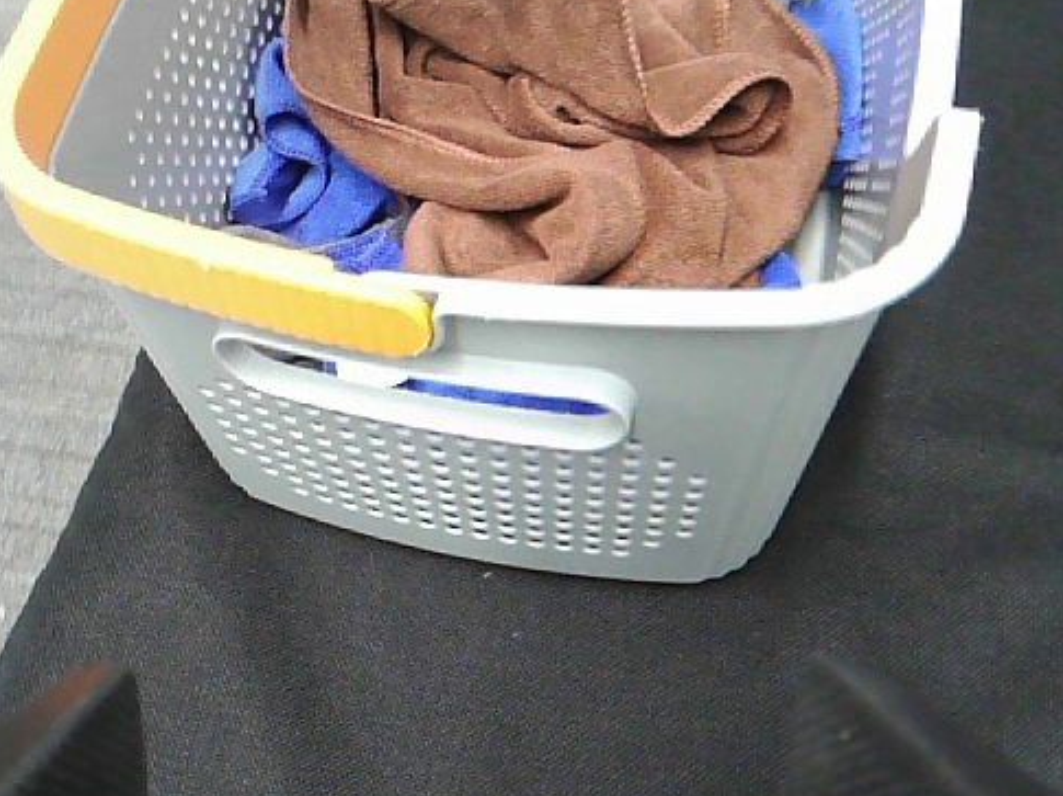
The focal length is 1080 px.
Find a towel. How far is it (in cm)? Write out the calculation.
Position in the image: (579, 130)
Endpoints: (325, 132), (836, 132)
Apparent span = 836 - 325 = 511 px
Real span ~ 20.4 cm
Depth = focal length * real span / apparent span = 1080 * 20.4 / 511 = 43.1 cm
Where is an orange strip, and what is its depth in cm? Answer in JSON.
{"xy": [209, 273], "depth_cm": 27.0}
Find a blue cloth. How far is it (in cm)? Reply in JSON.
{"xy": [296, 161], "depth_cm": 46.5}
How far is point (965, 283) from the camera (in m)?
0.474
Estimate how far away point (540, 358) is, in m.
0.277
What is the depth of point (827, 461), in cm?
43.7
